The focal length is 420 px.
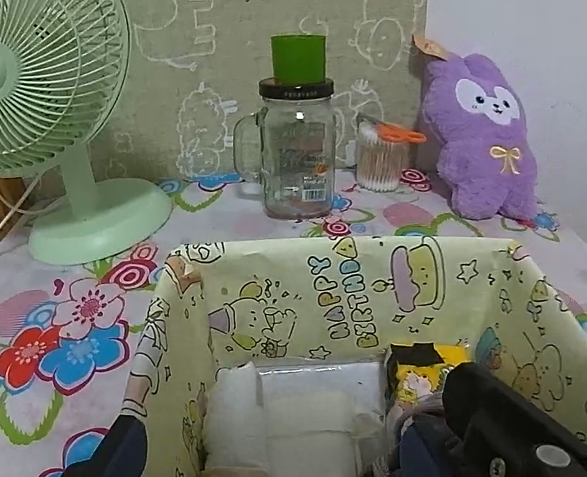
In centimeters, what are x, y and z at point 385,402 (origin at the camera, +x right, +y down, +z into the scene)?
(5.4, 9.1, 21.8)

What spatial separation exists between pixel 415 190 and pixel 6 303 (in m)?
0.47

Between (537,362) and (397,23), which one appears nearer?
(537,362)

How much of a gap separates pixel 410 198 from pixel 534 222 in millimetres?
160

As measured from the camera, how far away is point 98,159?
20.35 inches

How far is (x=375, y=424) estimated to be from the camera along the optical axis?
0.619ft

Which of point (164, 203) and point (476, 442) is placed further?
point (164, 203)

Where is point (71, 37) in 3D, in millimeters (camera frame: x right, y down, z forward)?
(-156, -156, 248)

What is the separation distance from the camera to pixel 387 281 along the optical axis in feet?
0.72

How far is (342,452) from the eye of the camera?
0.568 ft

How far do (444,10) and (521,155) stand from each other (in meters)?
0.21

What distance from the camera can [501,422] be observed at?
78 mm

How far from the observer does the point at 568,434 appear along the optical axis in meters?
0.06

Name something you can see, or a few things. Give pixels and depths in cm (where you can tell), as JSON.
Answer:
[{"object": "glass jar", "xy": [296, 159]}, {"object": "box", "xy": [353, 273], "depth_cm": 21.7}, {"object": "purple plush rabbit", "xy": [484, 139], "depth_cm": 42.8}, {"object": "green fan", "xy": [17, 65], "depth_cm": 23.8}, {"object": "cotton-swab tub", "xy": [380, 159], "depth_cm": 47.7}, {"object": "yellow cartoon pack", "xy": [420, 371], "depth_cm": 21.4}]

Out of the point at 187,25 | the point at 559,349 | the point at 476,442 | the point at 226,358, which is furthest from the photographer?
the point at 187,25

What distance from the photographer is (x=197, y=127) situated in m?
0.52

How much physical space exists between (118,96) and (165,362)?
0.25m

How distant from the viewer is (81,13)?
24.4cm
